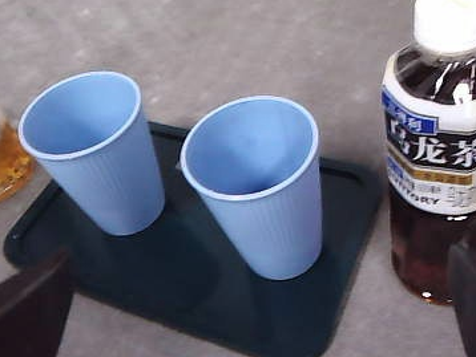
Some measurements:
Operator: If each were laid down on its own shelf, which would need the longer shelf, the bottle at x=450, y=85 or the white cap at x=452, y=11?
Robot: the bottle
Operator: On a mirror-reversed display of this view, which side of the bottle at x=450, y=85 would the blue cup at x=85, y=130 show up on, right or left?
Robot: right
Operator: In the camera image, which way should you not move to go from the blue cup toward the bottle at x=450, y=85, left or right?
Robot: left
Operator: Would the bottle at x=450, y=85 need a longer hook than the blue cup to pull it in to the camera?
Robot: no
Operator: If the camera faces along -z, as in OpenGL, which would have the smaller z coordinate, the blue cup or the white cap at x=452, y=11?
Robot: the blue cup
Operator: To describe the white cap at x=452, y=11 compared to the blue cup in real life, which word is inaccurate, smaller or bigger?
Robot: bigger
